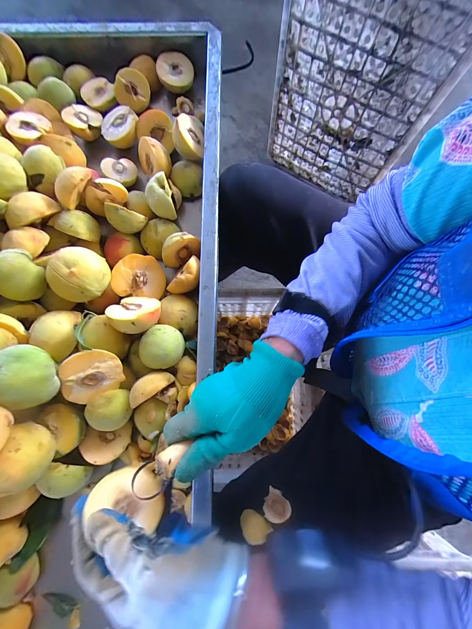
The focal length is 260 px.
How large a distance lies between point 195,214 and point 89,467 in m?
0.393

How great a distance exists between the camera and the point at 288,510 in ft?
0.992

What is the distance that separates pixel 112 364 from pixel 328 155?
77.5cm

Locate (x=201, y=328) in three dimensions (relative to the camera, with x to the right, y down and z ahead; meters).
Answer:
(-0.043, 0.018, 0.324)

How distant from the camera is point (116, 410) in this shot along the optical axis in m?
0.302

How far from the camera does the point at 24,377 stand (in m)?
0.246

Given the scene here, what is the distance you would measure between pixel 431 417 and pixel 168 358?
263 millimetres

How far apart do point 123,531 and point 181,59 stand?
2.042 feet

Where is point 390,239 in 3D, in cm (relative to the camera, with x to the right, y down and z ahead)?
(15.5, -7.6, 25.9)

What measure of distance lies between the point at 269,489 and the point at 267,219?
39.5cm

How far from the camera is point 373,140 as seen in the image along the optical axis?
0.625 metres

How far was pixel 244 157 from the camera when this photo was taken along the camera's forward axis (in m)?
0.909

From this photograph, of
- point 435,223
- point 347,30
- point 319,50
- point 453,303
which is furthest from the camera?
point 319,50

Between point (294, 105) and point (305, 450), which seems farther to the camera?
point (294, 105)

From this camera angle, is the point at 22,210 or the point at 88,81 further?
the point at 88,81

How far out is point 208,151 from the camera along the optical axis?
368 millimetres

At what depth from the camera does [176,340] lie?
0.322 metres

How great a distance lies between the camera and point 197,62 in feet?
1.436

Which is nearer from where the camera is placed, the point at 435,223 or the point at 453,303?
the point at 453,303

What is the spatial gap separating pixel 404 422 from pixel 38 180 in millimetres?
508

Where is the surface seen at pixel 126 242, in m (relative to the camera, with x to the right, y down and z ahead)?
(-0.157, -0.103, 0.370)

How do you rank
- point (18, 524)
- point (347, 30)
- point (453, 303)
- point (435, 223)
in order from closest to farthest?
point (453, 303), point (435, 223), point (18, 524), point (347, 30)

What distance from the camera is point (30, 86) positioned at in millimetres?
422
